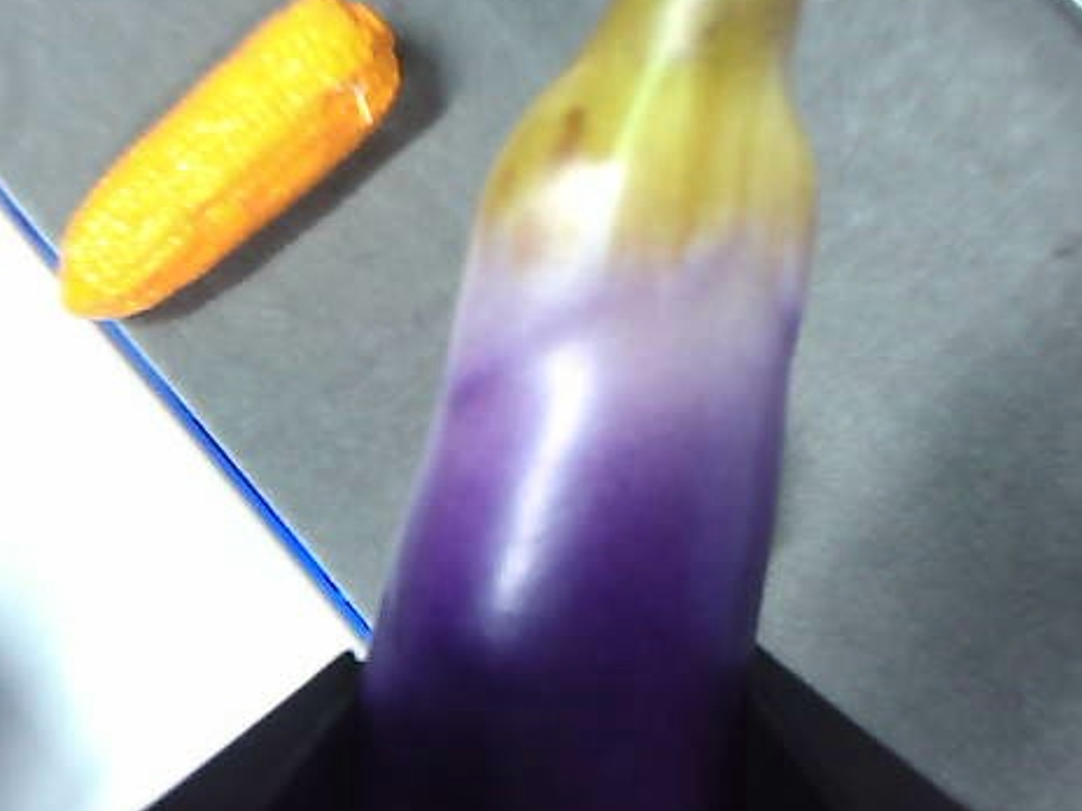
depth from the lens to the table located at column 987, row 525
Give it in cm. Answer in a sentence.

The table located at column 987, row 525 appears at a camera distance of 34.2 centimetres.

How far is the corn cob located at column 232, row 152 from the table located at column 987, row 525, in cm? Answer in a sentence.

The estimated distance from the table located at column 987, row 525 to the corn cob located at column 232, row 152 is 26.9 centimetres.

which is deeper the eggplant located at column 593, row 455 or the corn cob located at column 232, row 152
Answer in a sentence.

Of the two, the eggplant located at column 593, row 455 and the corn cob located at column 232, row 152, the farther is the corn cob.

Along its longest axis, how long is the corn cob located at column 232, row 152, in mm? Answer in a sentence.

The real-world length of the corn cob located at column 232, row 152 comes to approximately 139 millimetres.

